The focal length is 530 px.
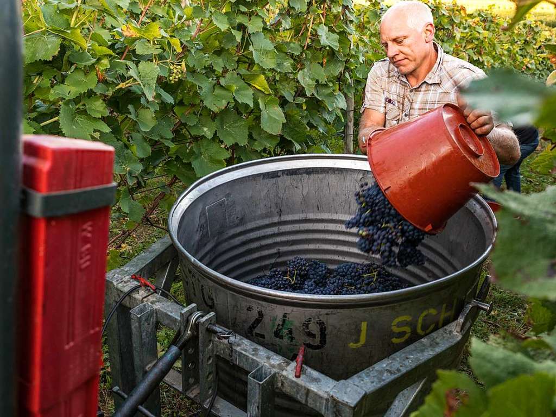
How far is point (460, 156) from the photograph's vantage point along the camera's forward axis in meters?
1.66

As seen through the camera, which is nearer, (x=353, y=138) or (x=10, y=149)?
(x=10, y=149)

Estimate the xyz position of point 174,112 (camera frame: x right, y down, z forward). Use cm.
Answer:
(-51, -47, 263)

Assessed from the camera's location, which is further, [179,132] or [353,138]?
[353,138]

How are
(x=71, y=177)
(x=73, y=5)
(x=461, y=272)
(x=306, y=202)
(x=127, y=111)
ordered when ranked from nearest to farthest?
(x=71, y=177), (x=461, y=272), (x=73, y=5), (x=127, y=111), (x=306, y=202)

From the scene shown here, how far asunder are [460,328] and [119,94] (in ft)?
5.12

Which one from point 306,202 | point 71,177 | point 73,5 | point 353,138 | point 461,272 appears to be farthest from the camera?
point 353,138

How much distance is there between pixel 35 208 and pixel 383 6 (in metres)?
4.68

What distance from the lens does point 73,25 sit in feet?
6.24

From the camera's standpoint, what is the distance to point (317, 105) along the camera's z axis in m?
3.35

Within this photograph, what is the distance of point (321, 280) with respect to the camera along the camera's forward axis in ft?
8.23

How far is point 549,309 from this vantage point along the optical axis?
28.0 inches

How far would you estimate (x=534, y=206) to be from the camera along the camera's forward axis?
0.46 meters

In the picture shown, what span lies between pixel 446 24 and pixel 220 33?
3453 millimetres

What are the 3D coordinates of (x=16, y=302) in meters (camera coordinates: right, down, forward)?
(-0.30, 0.11, 0.62)

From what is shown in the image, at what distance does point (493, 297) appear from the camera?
3383mm

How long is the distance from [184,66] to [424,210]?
1217mm

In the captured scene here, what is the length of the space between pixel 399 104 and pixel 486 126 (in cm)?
113

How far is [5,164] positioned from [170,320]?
3.70 ft

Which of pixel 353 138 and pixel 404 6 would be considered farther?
pixel 353 138

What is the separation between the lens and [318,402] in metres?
1.32

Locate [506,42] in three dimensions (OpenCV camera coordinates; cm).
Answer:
(307, -223, 718)

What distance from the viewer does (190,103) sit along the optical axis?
102 inches
